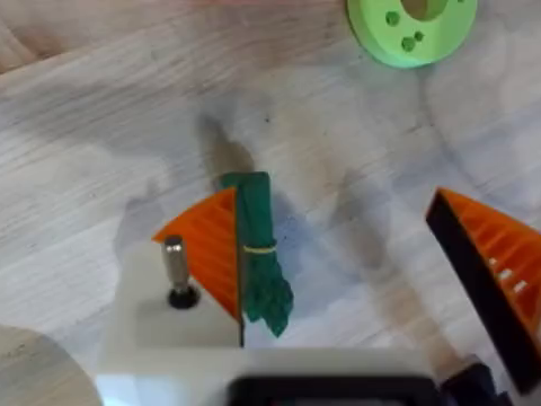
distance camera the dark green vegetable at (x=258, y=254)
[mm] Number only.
228
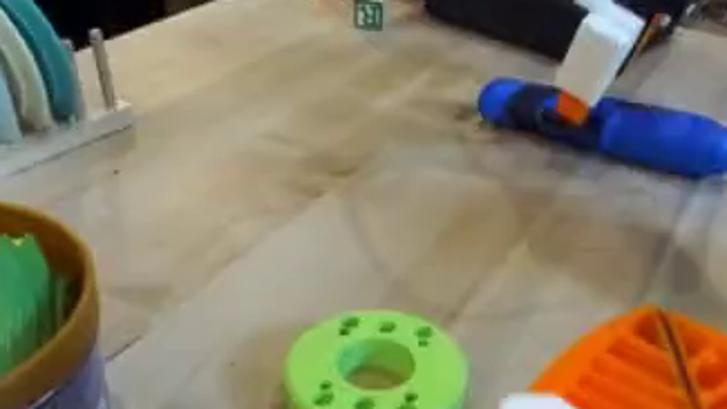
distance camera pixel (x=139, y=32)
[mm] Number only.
817
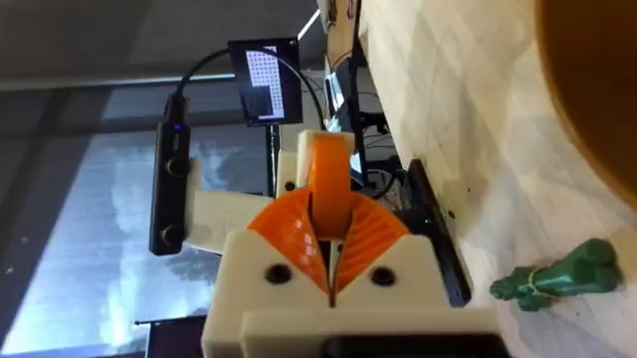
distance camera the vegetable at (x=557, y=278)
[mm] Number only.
220
